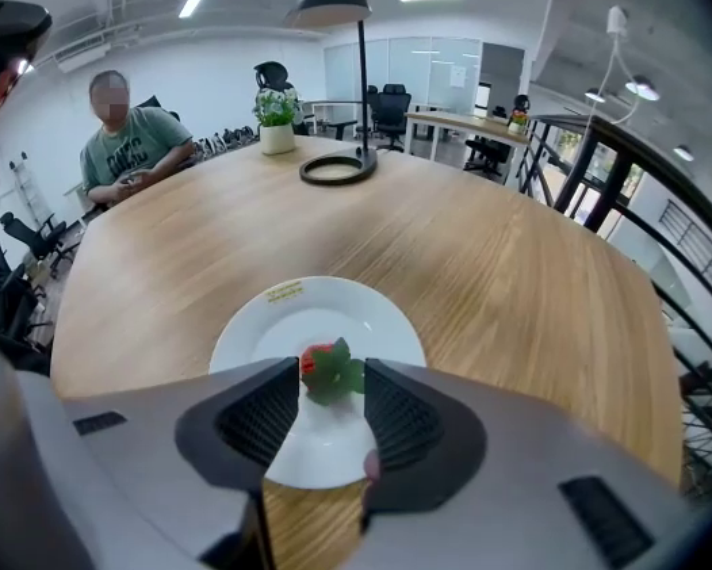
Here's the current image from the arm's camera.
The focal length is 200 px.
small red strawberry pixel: (330,371)
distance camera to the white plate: 16.0cm
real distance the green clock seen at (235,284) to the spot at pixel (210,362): No green clock visible
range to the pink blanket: No pink blanket visible
